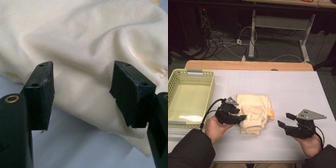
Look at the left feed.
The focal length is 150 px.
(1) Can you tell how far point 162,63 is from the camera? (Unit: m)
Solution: Looks like 0.099 m.
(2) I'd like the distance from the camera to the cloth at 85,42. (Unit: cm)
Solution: Depth: 11.3 cm.
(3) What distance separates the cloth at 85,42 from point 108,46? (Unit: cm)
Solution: About 1.8 cm, straight-line.
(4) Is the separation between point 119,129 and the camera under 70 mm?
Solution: no
